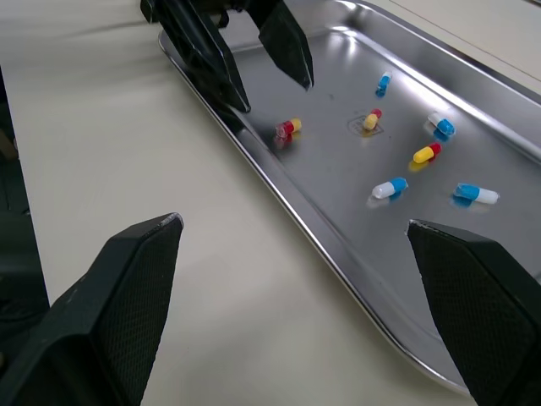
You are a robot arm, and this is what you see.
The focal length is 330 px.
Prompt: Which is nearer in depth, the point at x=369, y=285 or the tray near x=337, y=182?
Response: the point at x=369, y=285

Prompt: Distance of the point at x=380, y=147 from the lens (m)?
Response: approximately 0.213 metres

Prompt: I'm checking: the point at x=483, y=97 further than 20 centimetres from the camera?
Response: yes

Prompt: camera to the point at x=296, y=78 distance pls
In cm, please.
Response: approximately 20.6 centimetres

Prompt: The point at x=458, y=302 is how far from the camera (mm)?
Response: approximately 75 millimetres

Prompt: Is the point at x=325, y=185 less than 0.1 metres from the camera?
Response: no

